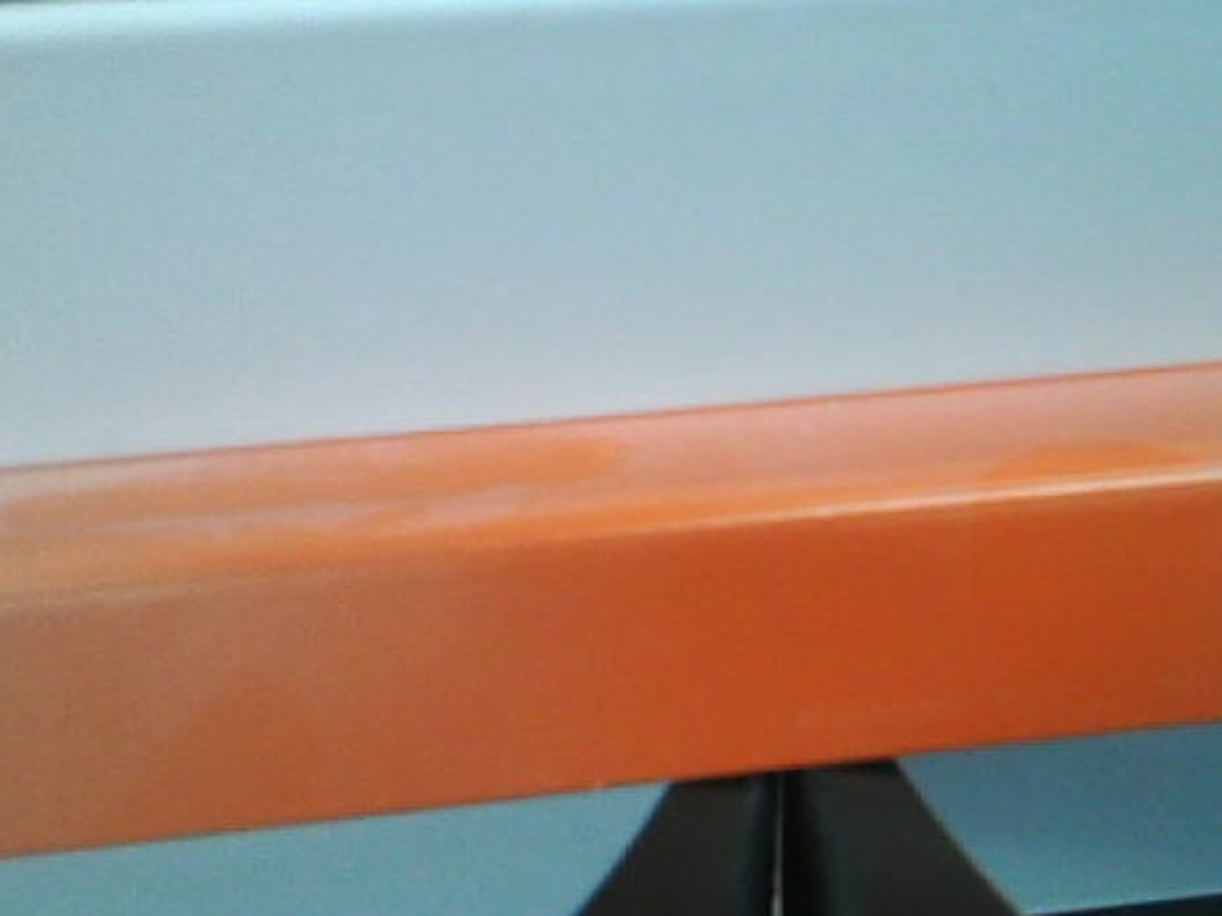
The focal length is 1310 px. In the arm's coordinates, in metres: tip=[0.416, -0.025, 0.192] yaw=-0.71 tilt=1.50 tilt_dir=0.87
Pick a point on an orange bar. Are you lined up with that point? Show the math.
Orange bar: at (810, 608)
Spot straight below the gripper: (778, 768)
Offset right in the image ≈ 0.003 m
Offset up in the image ≈ -0.013 m (measured parallel to the ground, though from here the point appears above the landing spot)
Image right, in the arm's axes = (cos(yaw), sin(yaw)) = (cos(-0.71), sin(-0.71)) = (0.758, -0.652)
Image up, in the arm's axes = (-sin(yaw), cos(yaw)) = (0.652, 0.758)
Move = offset right × image right + offset up × image up = 0.003 × (0.758, -0.652) + (-0.013) × (0.652, 0.758) = (-0.006, -0.012) m
Goal = tip + move = (0.416, -0.025) + (-0.006, -0.012) = (0.410, -0.037) m
Length of the move = √((-0.006)² + (-0.012)²) = 0.013 m
Lined up (within 0.02 m)? 0.013 < 0.02, so yes
